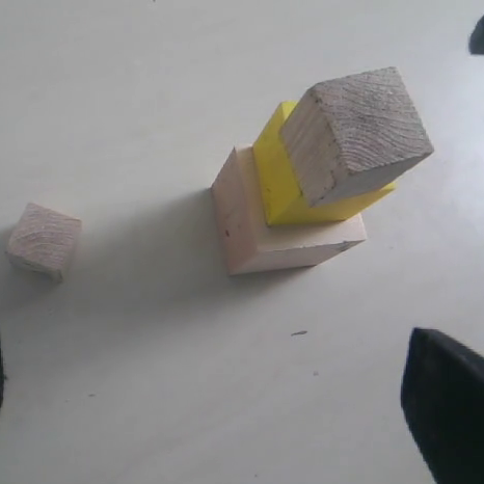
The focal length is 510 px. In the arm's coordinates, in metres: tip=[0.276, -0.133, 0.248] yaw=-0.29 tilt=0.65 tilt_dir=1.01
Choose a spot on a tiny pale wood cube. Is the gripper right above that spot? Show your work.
Tiny pale wood cube: pixel (44, 238)
Where the gripper would land: (130, 364)
Error right in the picture ~ -0.064 m
Error up in the picture ~ 0.083 m
Picture right, in the arm's axes = (cos(yaw), sin(yaw)) = (cos(-0.29), sin(-0.29)) = (0.958, -0.286)
Picture up, in the arm's axes = (-sin(yaw), cos(yaw)) = (0.286, 0.958)
Move = error right * picture right + error up * picture up = -0.064 * (0.958, -0.286) + 0.083 * (0.286, 0.958) = (-0.038, 0.098) m
Goal = tip + move = (0.276, -0.133) + (-0.038, 0.098) = (0.238, -0.035) m
Distance to move = sqrt((-0.038)**2 + 0.098**2) = 0.105 m
Lined up (within 0.02 m)? 0.105 >= 0.02, so no
